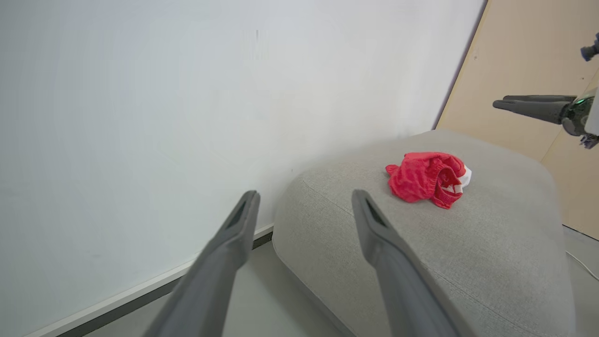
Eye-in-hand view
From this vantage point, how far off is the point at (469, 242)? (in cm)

Around 36.6 centimeters.

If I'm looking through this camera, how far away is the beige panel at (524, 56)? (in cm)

It's 94.4 centimeters away.

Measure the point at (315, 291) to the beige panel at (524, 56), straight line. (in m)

Around 1.292 meters.

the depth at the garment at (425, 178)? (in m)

It's about 0.428 meters away.

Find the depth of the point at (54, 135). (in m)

Its depth is about 0.293 meters.

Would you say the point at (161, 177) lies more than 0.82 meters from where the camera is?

no

